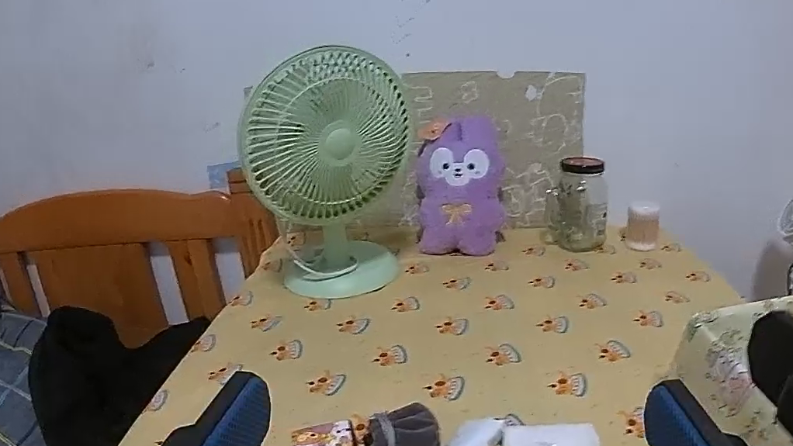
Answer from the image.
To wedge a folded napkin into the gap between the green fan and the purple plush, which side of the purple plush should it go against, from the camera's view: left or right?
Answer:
left
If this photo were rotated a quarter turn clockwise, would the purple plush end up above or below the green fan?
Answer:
below
